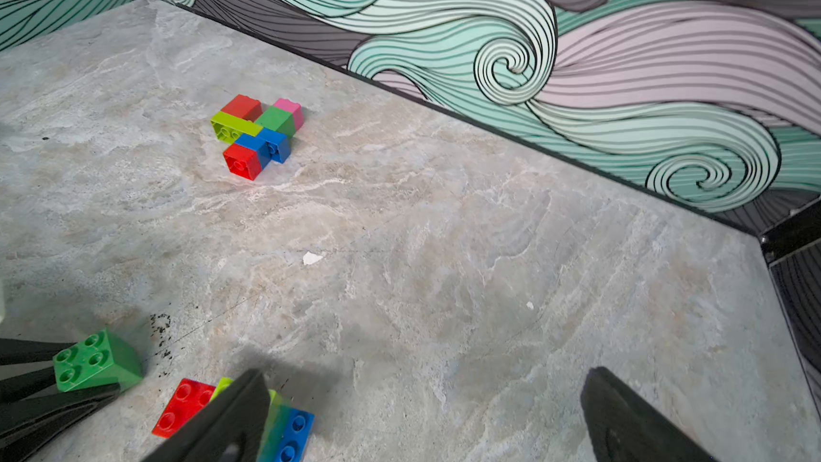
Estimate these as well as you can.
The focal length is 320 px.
What is the remaining forward travel for the fingers to reach the green brick at [101, 360]? (Unit: millimetres) 101
Measured only along the gripper's pointing direction, how far away from the fingertips is the lime brick at [229, 126]? (Unit: millimetres) 344
Give me the depth of the pink brick at [283, 104]. (Unit: millimetres) 451
Q: in the gripper frame, how should the end effector translate to align with the pink brick at [283, 104]? (Unit: millimetres) left: 192, up: 1
The lime brick at [229, 126], left or right of the fingertips, and how much? (Unit: millimetres) left: 245
Give the lateral move that would center the gripper on the green brick at [101, 360]. (Unit: millimetres) left: 238
